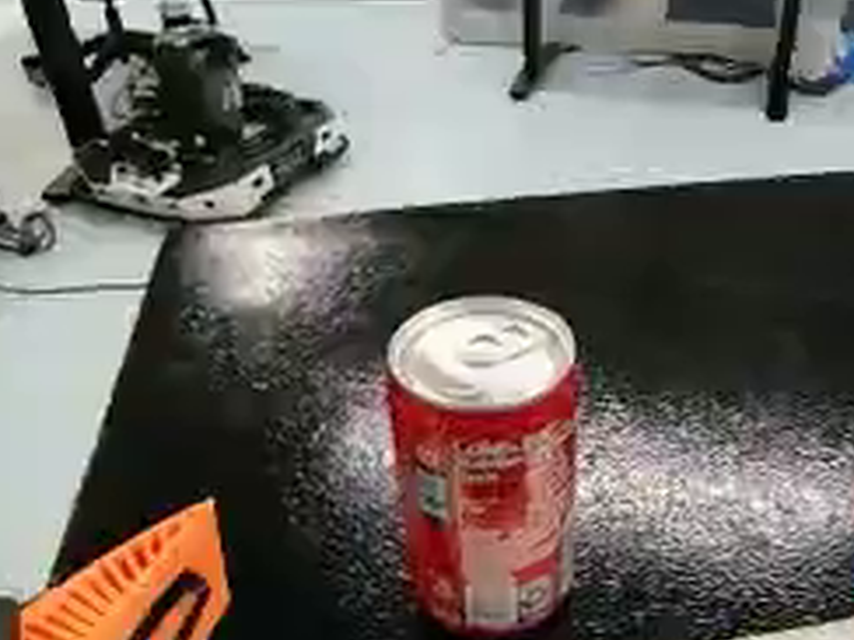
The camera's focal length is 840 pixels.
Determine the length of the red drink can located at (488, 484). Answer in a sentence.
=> Measured end to end, the red drink can located at (488, 484) is approximately 11.2 centimeters.
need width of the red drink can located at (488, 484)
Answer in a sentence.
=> Measured across, the red drink can located at (488, 484) comes to 5.4 centimeters.
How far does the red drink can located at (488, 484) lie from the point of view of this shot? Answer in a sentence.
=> In camera coordinates, the red drink can located at (488, 484) has a depth of 23.8 centimeters.
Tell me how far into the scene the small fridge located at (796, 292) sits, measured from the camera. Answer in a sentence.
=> From where the picture was taken, the small fridge located at (796, 292) is about 46.0 centimeters away.
